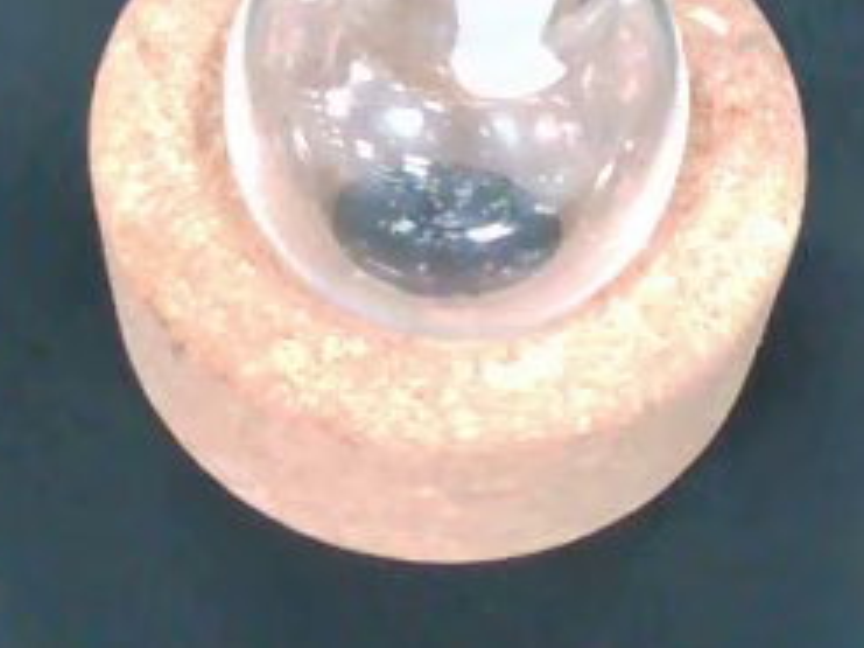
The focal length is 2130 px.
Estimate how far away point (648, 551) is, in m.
0.248
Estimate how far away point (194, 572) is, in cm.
24.3
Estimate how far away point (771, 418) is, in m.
0.256
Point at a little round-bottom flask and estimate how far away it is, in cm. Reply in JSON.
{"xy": [456, 57], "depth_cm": 21.5}
